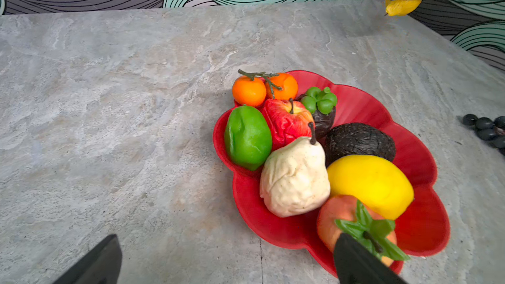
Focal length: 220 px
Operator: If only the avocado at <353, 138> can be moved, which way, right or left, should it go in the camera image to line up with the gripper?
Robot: left
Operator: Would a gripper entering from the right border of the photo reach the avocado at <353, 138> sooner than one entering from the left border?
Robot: yes
